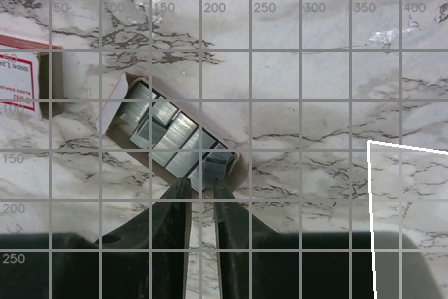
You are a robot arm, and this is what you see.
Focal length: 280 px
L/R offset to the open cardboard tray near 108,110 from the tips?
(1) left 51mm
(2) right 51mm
1
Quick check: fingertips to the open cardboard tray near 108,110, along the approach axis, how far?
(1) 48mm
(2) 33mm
2
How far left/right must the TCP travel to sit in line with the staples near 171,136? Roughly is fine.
Left 17mm
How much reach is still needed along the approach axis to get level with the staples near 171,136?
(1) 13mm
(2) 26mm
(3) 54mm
2
